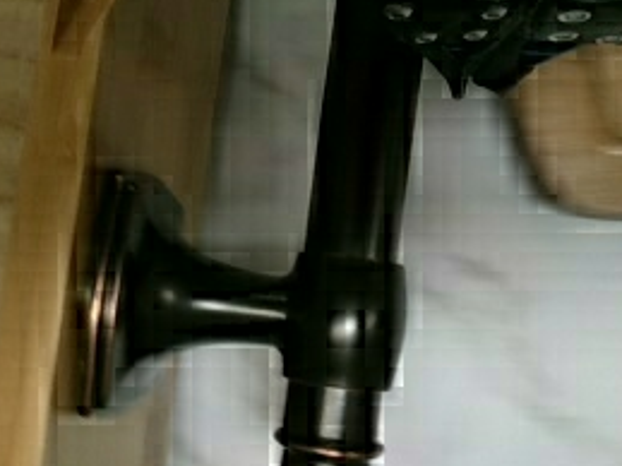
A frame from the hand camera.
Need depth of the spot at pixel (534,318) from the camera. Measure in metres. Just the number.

0.238

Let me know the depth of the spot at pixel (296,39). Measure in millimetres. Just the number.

256

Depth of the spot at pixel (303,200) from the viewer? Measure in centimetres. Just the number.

25.5

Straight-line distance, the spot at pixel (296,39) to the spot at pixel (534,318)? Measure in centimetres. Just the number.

12.3

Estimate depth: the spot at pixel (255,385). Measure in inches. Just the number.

9.9

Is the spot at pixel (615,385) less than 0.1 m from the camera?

no

